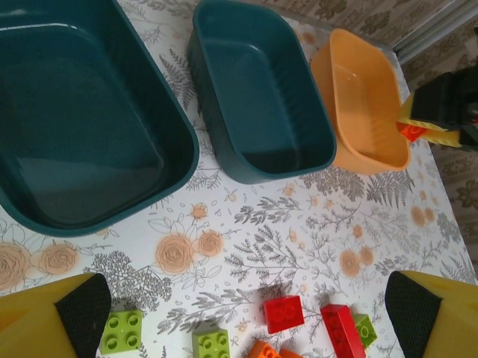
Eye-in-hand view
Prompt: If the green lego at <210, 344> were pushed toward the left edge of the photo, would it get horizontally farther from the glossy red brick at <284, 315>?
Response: yes

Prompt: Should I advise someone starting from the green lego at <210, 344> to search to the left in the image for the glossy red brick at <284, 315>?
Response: no

